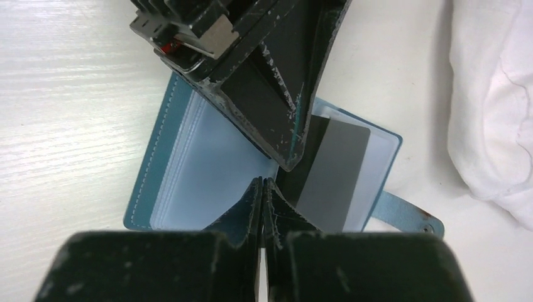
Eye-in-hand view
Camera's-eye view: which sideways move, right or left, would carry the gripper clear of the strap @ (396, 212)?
left
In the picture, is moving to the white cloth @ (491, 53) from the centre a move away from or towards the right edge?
towards
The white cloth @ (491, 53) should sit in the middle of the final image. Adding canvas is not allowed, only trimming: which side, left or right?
left
